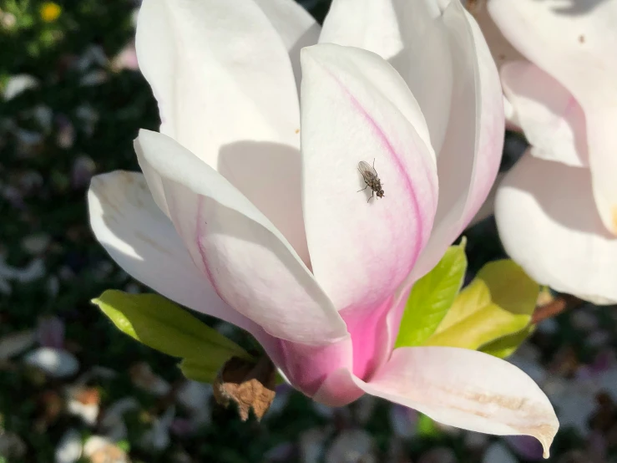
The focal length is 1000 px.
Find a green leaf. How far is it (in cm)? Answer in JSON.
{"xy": [167, 327], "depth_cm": 23.9}
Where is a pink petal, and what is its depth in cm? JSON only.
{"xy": [334, 177], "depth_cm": 17.9}
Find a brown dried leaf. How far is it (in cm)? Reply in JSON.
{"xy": [246, 385], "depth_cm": 22.3}
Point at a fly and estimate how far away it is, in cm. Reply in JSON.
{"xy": [371, 179], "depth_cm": 18.1}
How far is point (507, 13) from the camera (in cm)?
22.6
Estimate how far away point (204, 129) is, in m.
0.213
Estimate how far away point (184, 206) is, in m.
0.180
